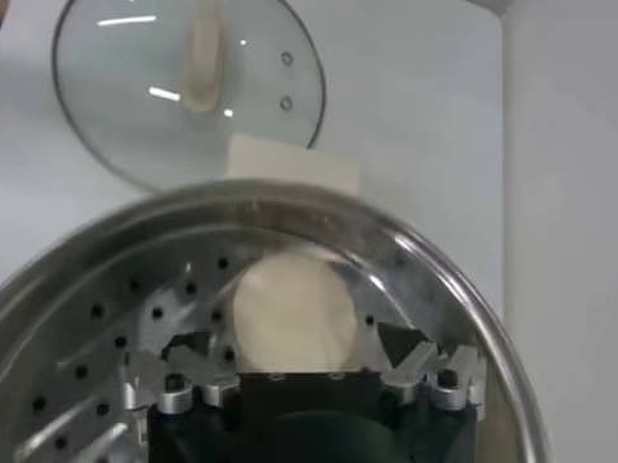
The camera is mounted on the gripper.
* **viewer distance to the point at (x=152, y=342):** 23cm
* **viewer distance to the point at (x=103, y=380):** 22cm
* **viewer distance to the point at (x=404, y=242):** 23cm
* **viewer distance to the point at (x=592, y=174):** 47cm
